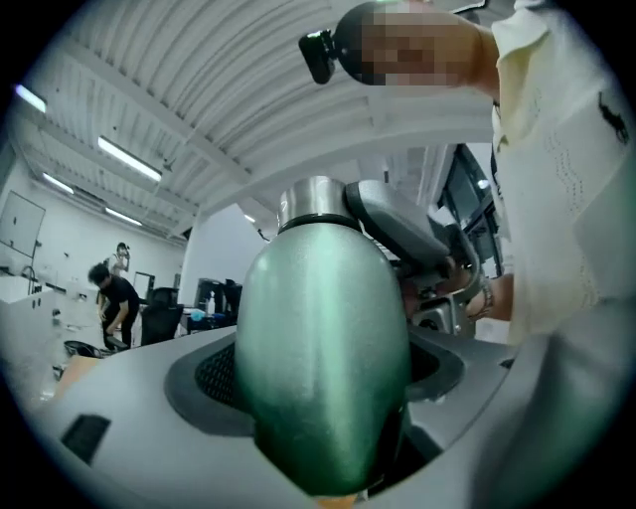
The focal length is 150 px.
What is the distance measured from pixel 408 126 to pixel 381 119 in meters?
0.310

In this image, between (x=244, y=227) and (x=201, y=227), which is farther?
(x=244, y=227)

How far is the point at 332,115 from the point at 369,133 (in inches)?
17.09

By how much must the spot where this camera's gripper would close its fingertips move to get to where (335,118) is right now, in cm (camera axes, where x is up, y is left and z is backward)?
(148.6, -15.6, -116.5)

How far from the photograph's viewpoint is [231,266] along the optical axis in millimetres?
3418

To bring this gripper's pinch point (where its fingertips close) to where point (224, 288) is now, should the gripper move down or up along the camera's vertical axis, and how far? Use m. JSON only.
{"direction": "down", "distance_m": 0.700}

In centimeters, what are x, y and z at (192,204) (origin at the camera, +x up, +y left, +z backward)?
(108.0, 282.3, -263.6)

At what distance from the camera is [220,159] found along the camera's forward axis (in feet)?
5.187

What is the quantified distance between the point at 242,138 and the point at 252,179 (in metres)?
0.609

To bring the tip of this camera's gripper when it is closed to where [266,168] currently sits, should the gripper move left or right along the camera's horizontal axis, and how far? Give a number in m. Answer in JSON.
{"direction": "left", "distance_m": 0.749}

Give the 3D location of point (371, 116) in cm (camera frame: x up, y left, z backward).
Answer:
(144.0, -54.0, -120.9)

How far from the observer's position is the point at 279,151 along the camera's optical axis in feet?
5.582

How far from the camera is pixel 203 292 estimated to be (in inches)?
98.66

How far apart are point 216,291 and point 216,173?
2.270 metres

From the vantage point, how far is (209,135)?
4.303 ft

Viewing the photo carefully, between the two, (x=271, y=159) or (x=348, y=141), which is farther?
(x=271, y=159)

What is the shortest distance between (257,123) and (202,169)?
1289 mm

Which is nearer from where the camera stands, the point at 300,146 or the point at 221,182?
the point at 300,146

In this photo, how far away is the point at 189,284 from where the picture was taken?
230.6 cm

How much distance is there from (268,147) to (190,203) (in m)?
2.414

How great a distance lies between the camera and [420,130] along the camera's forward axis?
1102mm

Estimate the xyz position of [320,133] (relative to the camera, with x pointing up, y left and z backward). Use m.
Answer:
(1.379, -0.006, -1.460)

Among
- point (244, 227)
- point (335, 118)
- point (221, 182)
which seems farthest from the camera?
point (244, 227)

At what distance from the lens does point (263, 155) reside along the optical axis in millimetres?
1744

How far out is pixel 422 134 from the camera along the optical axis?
1131 mm

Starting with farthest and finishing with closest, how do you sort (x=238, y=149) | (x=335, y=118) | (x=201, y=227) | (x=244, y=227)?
1. (x=244, y=227)
2. (x=201, y=227)
3. (x=238, y=149)
4. (x=335, y=118)

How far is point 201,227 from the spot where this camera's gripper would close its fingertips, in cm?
358.5
